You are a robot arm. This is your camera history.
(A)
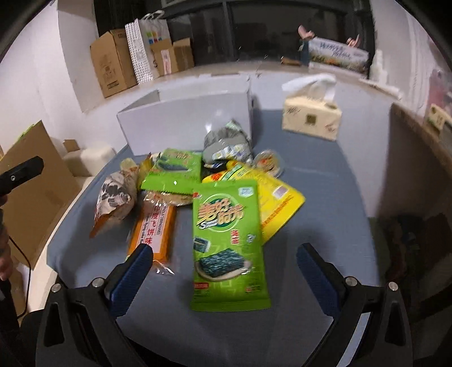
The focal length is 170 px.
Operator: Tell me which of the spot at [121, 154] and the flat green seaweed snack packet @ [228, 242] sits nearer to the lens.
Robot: the flat green seaweed snack packet @ [228, 242]
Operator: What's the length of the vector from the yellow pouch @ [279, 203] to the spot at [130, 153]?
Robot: 15.2 inches
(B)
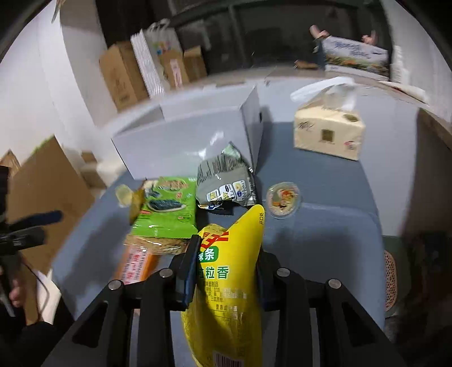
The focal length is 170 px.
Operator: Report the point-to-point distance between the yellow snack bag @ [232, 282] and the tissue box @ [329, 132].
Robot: 11.6 inches
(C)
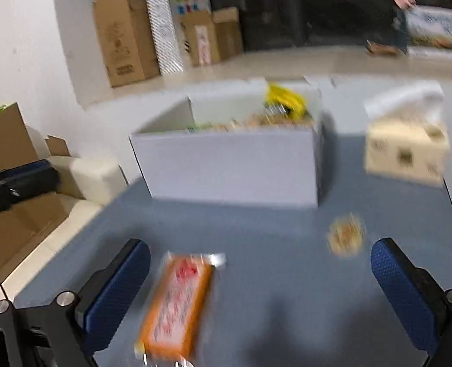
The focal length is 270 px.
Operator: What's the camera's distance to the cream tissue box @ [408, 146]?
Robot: 12.3 inches
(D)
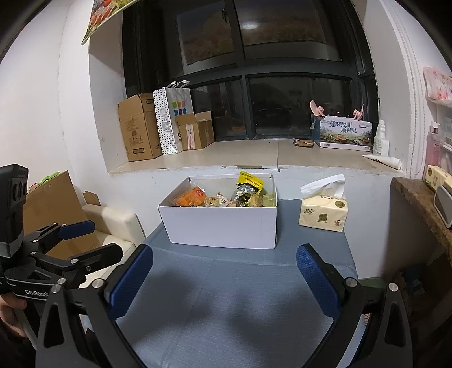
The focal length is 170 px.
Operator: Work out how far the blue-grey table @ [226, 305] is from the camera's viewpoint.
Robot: 10.8 inches
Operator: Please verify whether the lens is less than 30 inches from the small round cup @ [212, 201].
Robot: yep
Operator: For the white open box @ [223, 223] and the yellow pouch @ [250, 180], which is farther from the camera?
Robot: the yellow pouch
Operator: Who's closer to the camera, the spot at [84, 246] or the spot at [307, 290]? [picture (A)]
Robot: the spot at [307, 290]
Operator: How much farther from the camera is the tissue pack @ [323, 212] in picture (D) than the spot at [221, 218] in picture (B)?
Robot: 6.2 inches
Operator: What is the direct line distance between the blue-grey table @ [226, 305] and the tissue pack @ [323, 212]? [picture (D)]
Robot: 12.7 inches
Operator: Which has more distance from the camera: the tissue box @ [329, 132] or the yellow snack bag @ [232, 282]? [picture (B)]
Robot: the tissue box
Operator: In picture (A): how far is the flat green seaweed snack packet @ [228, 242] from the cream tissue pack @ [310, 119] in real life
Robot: 12.4 inches
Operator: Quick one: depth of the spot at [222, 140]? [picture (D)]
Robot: 43.6 inches
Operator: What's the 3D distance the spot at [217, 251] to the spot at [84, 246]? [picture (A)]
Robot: 9.3 inches
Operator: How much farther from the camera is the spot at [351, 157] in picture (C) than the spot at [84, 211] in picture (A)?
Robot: 6.3 inches
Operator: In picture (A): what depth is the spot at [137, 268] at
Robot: 3.1 inches
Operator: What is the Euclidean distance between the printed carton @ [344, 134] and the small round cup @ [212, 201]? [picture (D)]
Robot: 27.7 inches
